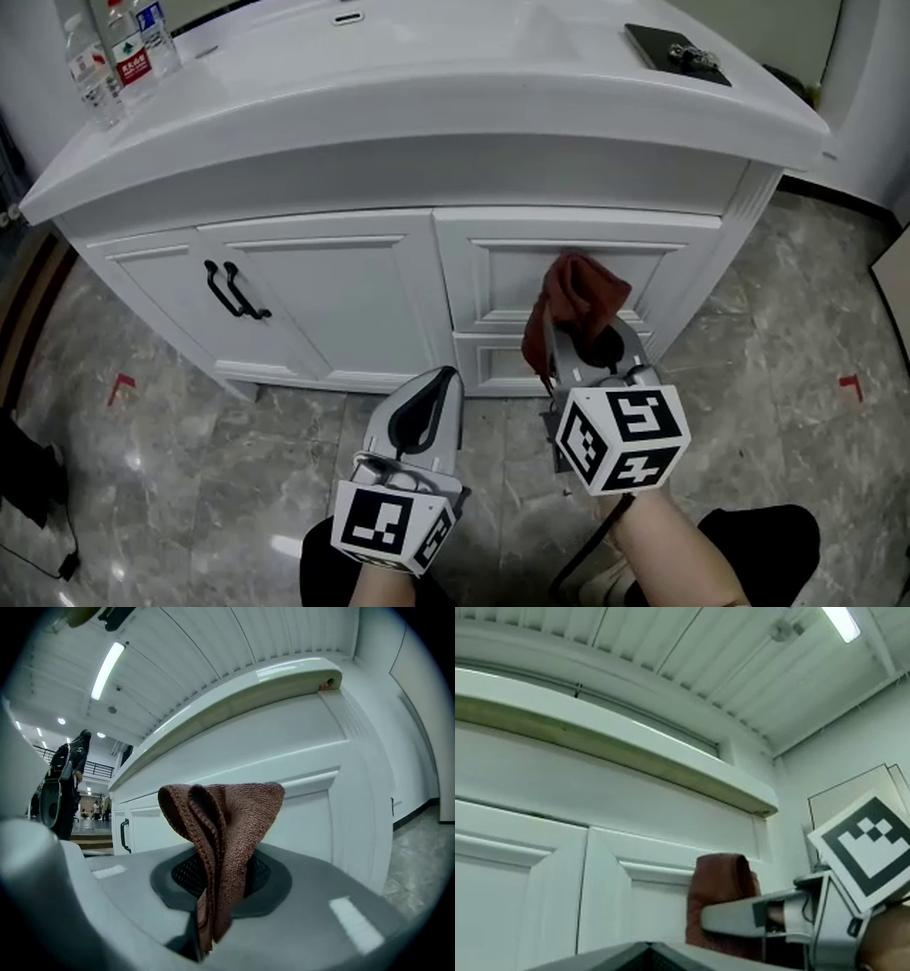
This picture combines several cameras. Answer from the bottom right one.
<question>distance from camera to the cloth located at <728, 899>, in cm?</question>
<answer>18.2cm</answer>
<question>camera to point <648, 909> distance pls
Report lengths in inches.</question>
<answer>8.1in</answer>
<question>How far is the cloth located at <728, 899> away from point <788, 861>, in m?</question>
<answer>2.518m</answer>
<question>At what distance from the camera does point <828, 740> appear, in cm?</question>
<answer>263.2cm</answer>
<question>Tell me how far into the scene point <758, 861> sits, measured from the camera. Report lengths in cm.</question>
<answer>35.4cm</answer>
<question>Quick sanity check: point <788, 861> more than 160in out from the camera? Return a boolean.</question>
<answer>false</answer>
